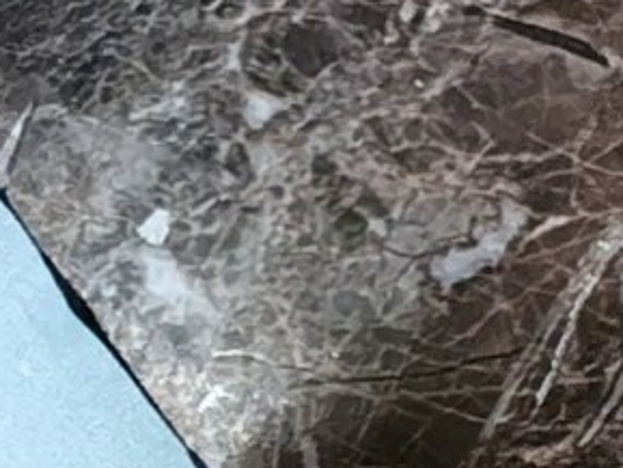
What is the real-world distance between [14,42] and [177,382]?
64 mm

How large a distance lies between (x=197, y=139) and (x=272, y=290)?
2.5 centimetres

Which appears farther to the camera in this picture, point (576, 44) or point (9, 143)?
point (9, 143)

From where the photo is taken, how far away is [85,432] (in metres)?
0.119

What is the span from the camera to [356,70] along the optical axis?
0.104 meters

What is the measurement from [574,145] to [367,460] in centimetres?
5.5

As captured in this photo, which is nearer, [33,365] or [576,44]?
[576,44]

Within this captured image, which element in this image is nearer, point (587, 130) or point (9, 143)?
point (587, 130)

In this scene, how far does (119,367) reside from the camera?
0.116 meters

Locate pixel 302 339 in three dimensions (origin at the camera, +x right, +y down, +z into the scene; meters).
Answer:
(-0.001, 0.016, 0.109)

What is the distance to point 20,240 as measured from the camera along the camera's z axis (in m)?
0.119

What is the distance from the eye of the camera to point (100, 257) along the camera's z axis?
11.6 centimetres

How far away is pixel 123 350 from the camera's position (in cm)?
11.6

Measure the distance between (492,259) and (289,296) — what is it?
0.030 m

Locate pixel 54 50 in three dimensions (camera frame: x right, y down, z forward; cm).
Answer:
(-4.3, -3.0, 11.5)

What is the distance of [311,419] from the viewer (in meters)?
0.110

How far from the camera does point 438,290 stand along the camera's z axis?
10.4 centimetres

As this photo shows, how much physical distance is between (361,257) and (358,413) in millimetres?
23

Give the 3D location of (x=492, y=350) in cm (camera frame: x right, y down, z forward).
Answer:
(2.6, 1.7, 10.3)

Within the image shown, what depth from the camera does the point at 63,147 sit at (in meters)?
0.116

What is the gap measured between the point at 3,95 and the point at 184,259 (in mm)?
44
